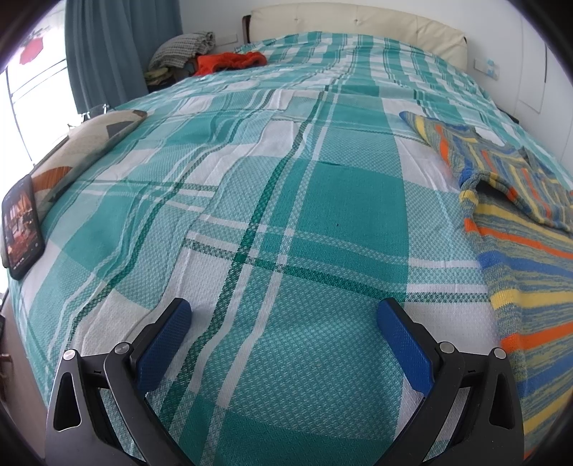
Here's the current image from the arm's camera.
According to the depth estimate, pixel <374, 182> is 147 mm from the camera.
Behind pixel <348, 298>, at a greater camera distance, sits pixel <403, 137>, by 94 mm.
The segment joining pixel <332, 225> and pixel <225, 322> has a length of 78 mm.
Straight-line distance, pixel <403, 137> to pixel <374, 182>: 99 mm.
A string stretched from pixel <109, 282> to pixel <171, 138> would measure 209 mm.
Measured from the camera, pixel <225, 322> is 93 mm away.
